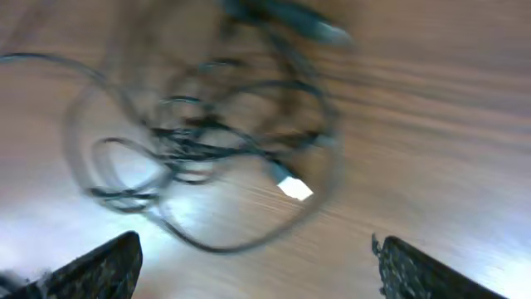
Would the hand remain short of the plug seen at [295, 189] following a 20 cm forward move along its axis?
no
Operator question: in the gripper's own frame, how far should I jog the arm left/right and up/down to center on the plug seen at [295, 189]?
right: 2.4 cm and down: 4.0 cm
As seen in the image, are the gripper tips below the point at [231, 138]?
yes
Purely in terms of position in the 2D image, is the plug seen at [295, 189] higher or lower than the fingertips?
higher
